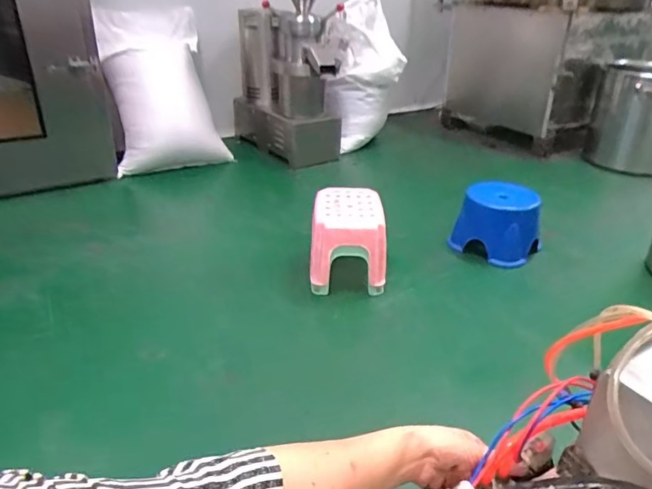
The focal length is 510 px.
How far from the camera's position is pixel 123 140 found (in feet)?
7.24

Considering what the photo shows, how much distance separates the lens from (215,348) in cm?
123.6

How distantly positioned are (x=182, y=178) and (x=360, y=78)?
2.930 feet

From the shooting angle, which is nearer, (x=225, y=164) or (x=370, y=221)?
(x=370, y=221)

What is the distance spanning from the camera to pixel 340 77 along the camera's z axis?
7.633ft

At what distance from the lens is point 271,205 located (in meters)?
1.92

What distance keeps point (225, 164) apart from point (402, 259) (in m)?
1.05

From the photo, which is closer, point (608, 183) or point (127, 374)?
point (127, 374)

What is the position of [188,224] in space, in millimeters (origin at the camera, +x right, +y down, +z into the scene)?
(-491, -70, 1831)

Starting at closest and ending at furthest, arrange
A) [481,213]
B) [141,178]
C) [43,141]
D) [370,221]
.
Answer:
[370,221] < [481,213] < [43,141] < [141,178]

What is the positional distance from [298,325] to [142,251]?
0.64 m

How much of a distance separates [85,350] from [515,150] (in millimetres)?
2072

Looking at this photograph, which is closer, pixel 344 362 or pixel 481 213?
pixel 344 362

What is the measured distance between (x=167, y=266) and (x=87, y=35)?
106.0cm

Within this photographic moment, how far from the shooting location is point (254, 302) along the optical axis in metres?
1.36

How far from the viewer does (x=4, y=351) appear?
1.17 m

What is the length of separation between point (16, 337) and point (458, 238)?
1.24 meters

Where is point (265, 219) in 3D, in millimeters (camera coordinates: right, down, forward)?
(-213, -90, 1808)

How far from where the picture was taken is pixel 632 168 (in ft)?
7.46

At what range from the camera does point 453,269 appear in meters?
1.58

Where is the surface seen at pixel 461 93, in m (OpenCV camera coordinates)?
(0.718, -0.797, 2.641)

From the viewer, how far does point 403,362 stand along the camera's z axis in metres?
1.19

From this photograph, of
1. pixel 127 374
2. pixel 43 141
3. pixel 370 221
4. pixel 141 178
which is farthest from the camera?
pixel 141 178
